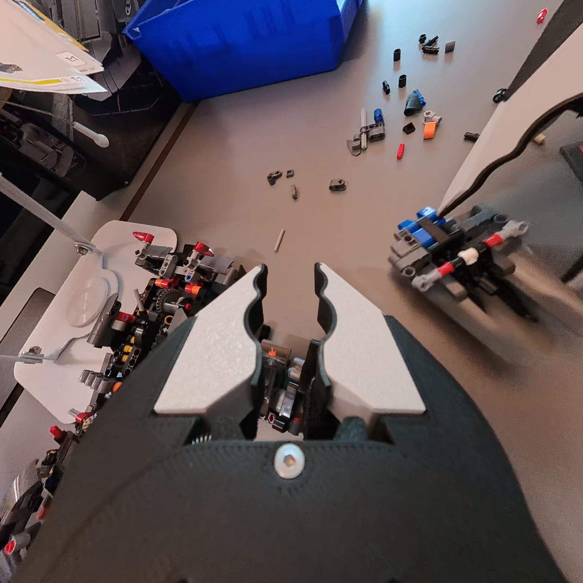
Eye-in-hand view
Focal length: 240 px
Between pixel 382,191 and pixel 69,356, the one closer to the camera is pixel 382,191.
Looking through the camera, pixel 274,408 is about seven inches away.
Measured from the camera, the farther of pixel 72,273 and pixel 536,12 is pixel 72,273.
Between pixel 114,277 and pixel 72,273, the distance is four inches.
